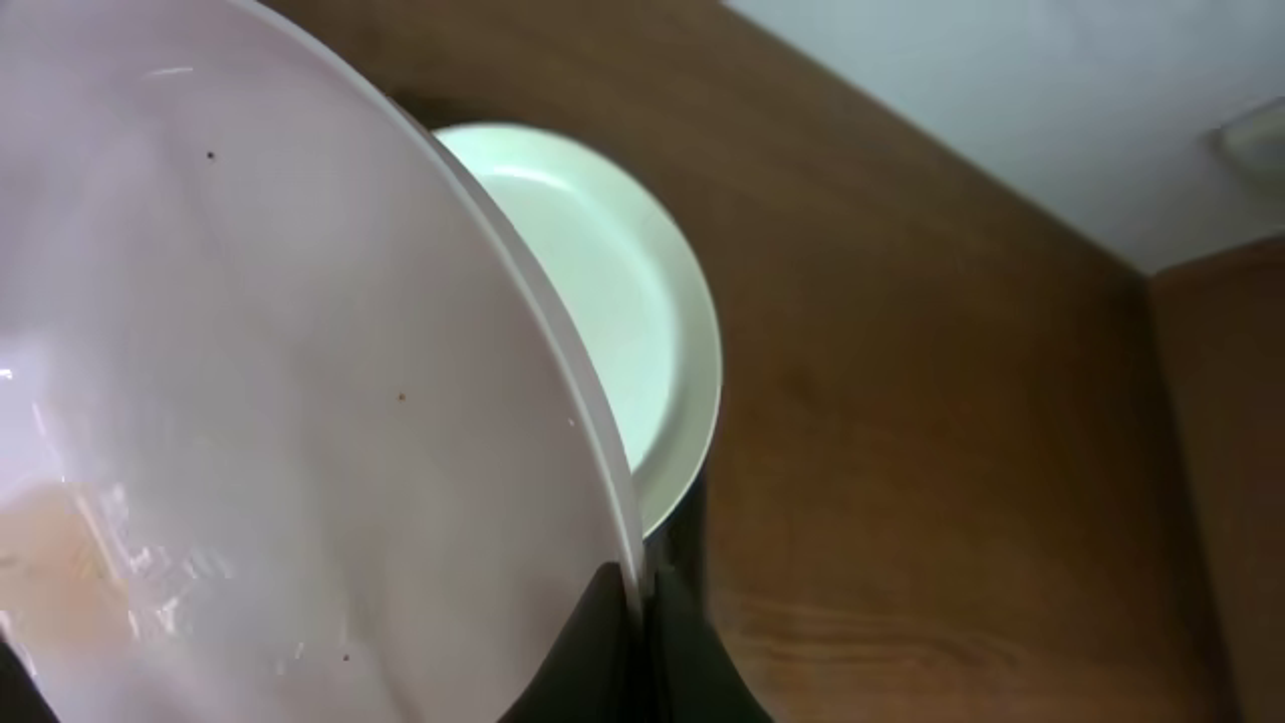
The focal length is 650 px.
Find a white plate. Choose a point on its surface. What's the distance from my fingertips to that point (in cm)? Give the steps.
Where the fingertips would meet: pixel (635, 598), depth ≈ 9.5 cm
White plate: pixel (605, 239), depth ≈ 32.2 cm
Forward = object depth − fingertip depth = 32.2 − 9.5 = 22.7 cm
Right of the fingertips ≈ -1.5 cm
Down from the fingertips ≈ -9.3 cm
Straight-line distance = √(forward² + right² + down²) = √(22.7² + (-1.5)² + (-9.3)²) = 24.6 cm
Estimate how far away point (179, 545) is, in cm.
13.7
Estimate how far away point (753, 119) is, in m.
0.436
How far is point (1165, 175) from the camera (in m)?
0.595
